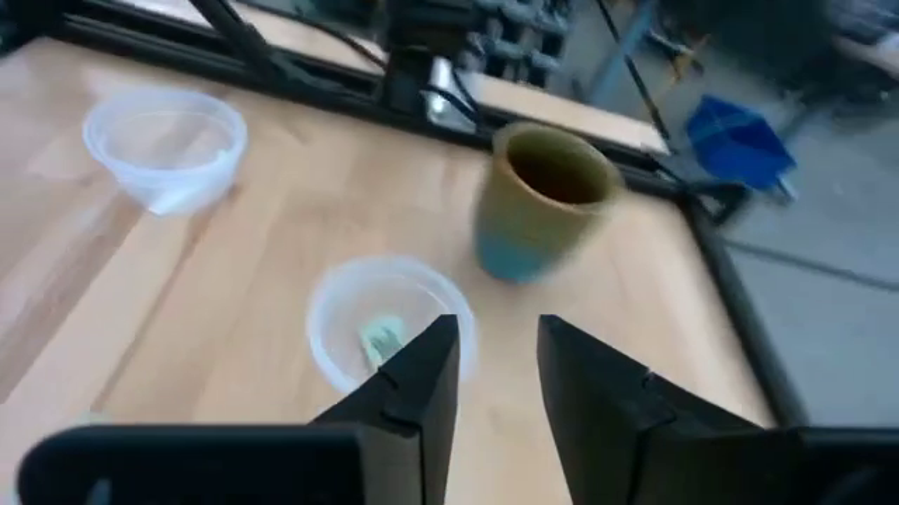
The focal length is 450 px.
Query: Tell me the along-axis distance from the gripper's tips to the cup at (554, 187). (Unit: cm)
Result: Something like 28.1 cm.
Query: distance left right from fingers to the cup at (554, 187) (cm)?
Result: 7.5 cm right to line up with the cup at (554, 187).
